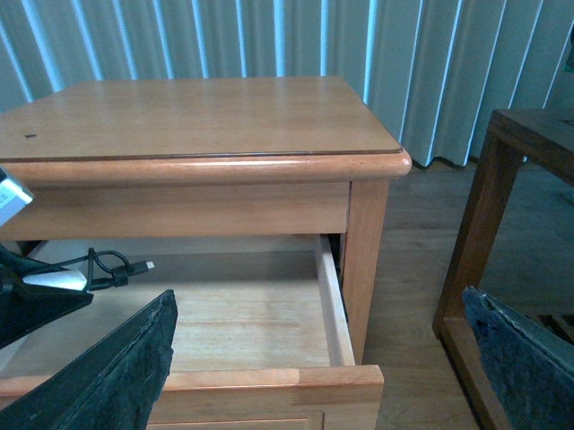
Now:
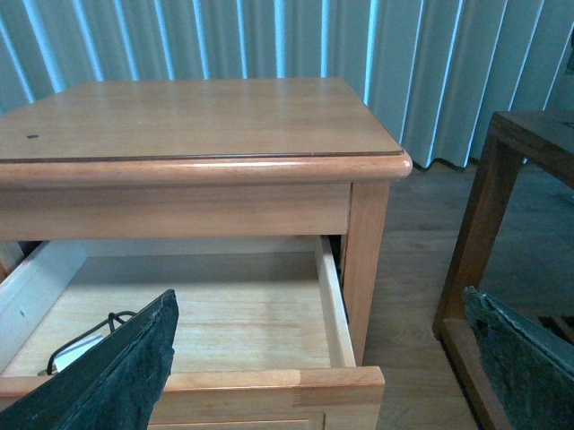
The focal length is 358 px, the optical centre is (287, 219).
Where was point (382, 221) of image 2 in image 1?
[381, 220]
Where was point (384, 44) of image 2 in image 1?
[383, 43]
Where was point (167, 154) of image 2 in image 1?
[165, 153]
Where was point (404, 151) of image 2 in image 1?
[403, 150]
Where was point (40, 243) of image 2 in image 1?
[39, 242]
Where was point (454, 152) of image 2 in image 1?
[453, 151]
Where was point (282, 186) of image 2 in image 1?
[281, 185]
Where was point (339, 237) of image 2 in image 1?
[338, 236]
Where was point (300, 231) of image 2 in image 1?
[300, 230]
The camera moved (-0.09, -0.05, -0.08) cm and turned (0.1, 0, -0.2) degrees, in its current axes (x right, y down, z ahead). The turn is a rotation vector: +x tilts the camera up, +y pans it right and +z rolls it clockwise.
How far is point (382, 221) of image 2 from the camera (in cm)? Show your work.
In image 1: (381, 220)
Lens distortion: small
With the camera's turn undone = (381, 220) rotated by (-0.1, 0, 0.2) degrees = (381, 221)
Disparity in x = 381 - 382 = -1 px, too small to triangulate
Estimated depth ≈ 36.8 cm
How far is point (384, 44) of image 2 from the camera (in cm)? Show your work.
In image 1: (383, 43)
Lens distortion: small
With the camera's turn undone = (383, 43) rotated by (-0.1, 0, 0.2) degrees = (384, 44)
Disparity in x = 384 - 384 = 0 px, too small to triangulate
Estimated depth ≈ 116.4 cm
